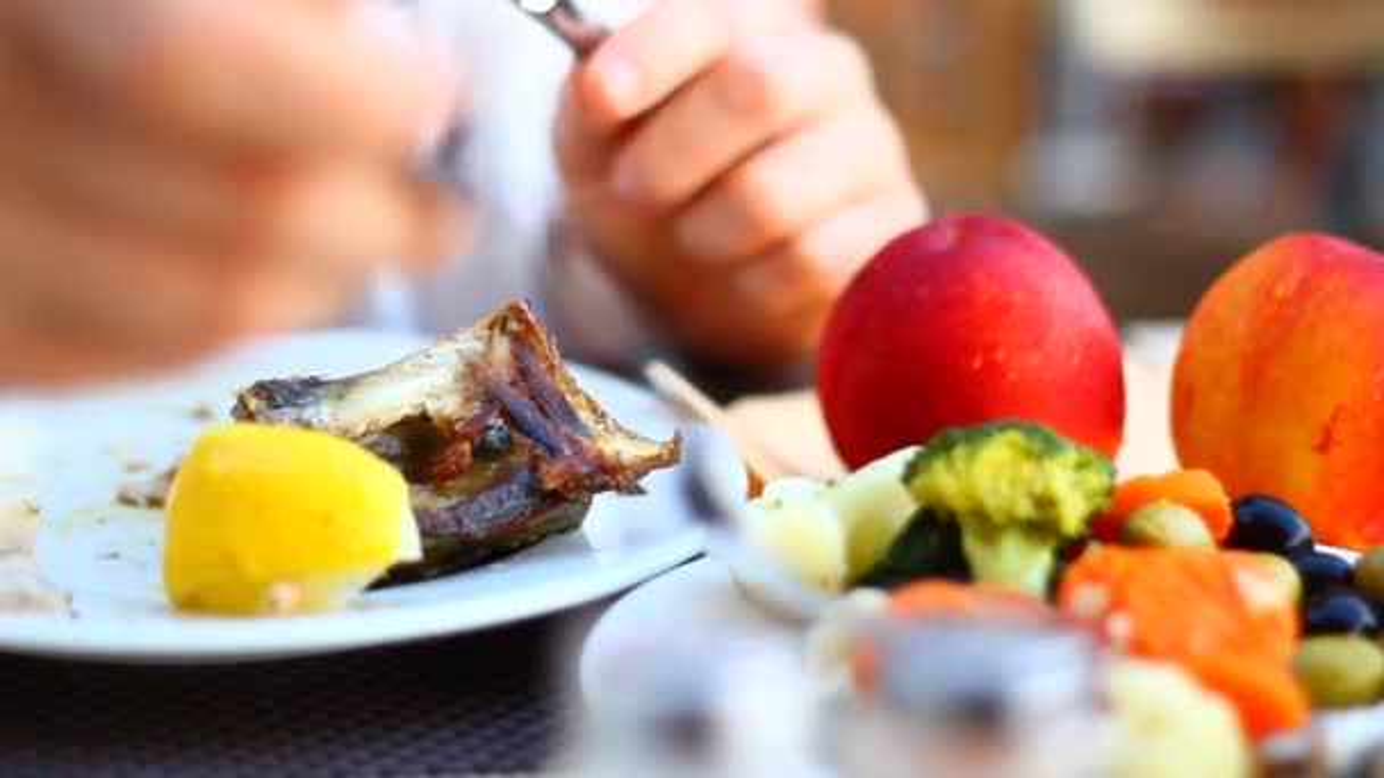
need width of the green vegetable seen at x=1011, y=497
about 0.04m
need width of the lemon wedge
about 0.05m
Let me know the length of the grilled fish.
about 0.10m
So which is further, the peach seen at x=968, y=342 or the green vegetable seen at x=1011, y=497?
the peach
